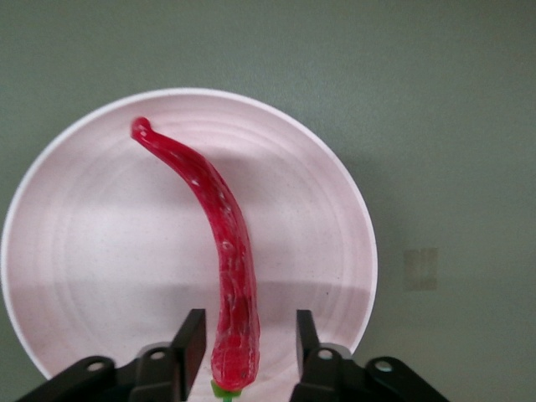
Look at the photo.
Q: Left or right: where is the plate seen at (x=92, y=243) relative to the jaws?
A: Left
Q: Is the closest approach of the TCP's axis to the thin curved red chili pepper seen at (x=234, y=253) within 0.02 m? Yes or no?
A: No
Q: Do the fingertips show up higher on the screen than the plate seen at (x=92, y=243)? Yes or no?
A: No
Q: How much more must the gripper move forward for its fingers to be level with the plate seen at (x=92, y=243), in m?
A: 0.024 m
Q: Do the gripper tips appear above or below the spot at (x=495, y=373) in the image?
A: Above
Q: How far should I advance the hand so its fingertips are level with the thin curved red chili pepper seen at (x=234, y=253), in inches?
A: 0.3 in
